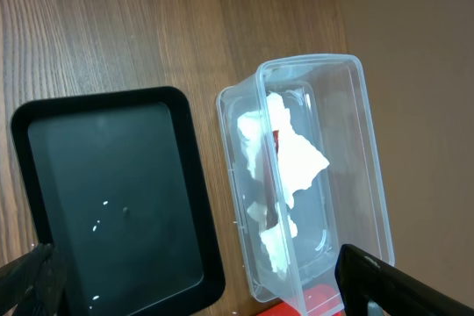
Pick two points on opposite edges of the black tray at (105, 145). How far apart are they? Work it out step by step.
True size ≈ 19.8 cm
Edge pixels: (34, 223), (204, 188)
Size in pixels = sqrt((204 - 34)^2 + (223 - 188)^2) = 174 px
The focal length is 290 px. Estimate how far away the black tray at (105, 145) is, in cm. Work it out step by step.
Distance = focal length * true size / size in pixels = 290 * 19.8 / 174 = 33.0 cm
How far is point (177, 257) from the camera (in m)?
0.372
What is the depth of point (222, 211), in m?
0.406
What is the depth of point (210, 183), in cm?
40.0
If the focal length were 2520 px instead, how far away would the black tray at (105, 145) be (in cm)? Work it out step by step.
Distance = focal length * true size / size in pixels = 2520 * 19.8 / 174 = 286.8 cm
